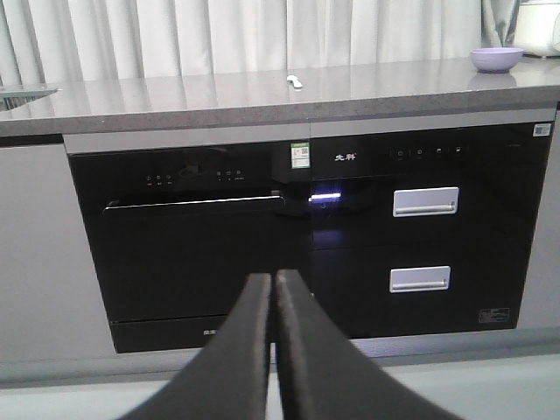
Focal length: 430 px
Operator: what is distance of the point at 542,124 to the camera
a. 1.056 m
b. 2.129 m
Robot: a
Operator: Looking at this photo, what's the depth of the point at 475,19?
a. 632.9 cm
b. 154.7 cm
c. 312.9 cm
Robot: b
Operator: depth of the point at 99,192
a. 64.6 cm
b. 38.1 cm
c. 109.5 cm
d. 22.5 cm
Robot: c
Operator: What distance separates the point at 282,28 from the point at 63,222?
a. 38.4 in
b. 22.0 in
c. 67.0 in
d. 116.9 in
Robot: a
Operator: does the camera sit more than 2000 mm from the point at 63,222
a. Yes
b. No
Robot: b
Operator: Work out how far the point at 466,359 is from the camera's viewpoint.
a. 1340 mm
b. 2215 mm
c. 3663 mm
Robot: a
